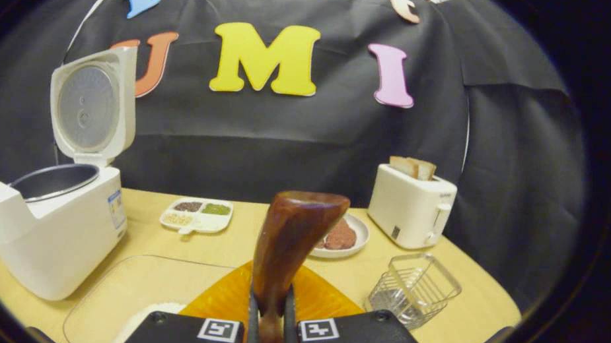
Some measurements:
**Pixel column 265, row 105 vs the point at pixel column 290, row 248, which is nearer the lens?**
the point at pixel column 290, row 248

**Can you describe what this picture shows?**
A gripper holds something with a glossy brown handle over a light wooden table with an open white cooker, a toaster, a wire basket and plates of food, in front of a black cloth with colourful letters.

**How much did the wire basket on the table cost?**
I can't tell the basket's price from this photo.

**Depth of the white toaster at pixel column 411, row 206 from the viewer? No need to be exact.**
400 mm

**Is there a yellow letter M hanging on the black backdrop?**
Yes, a yellow letter M is on the black backdrop.

